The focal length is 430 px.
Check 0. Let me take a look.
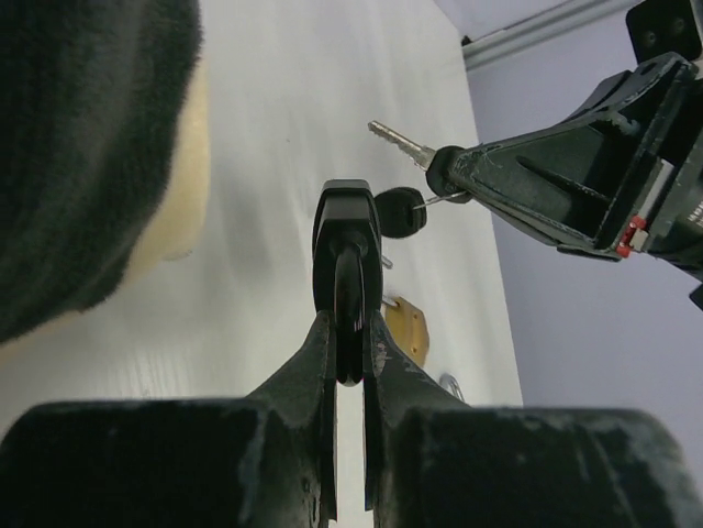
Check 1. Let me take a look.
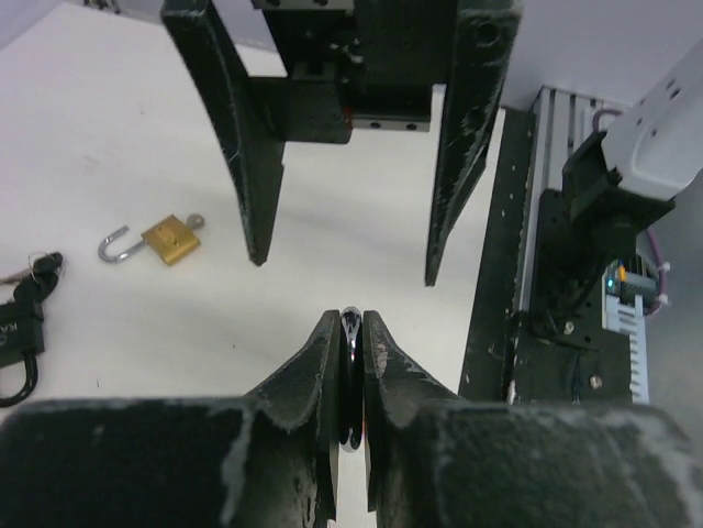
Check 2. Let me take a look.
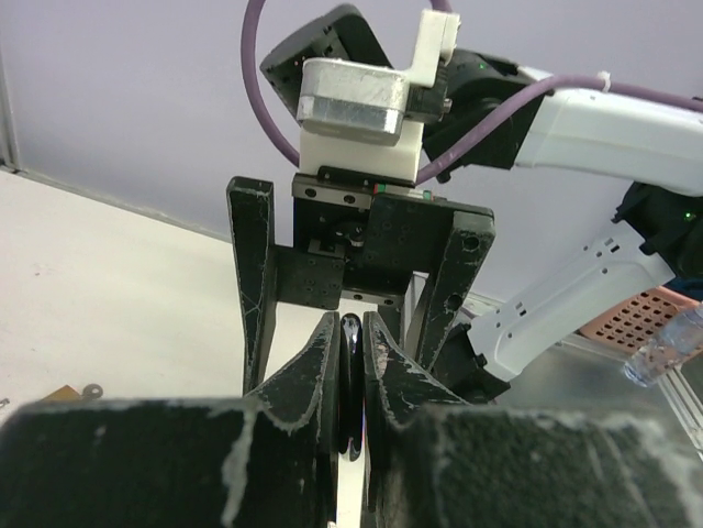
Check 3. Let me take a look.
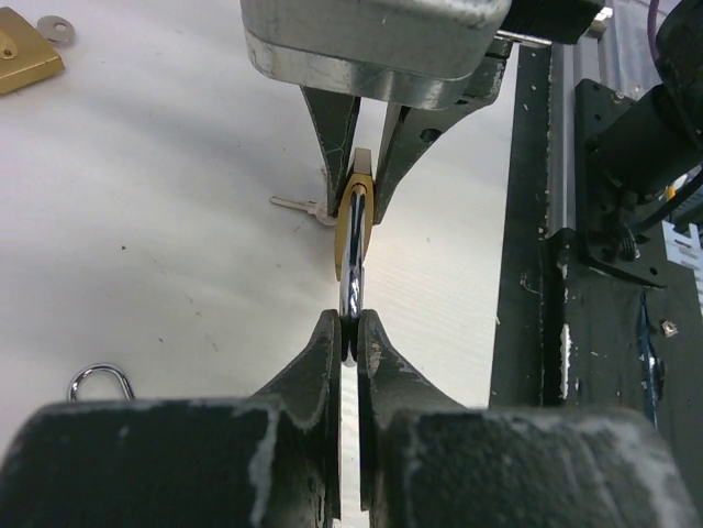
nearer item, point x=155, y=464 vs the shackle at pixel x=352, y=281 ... point x=155, y=464
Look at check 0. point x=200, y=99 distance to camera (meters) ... 0.09
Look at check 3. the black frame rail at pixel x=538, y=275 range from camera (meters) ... 0.31
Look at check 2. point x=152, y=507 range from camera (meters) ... 0.03
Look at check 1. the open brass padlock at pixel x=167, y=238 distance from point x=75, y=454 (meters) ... 0.44
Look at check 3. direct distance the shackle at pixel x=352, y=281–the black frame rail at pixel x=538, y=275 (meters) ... 0.21
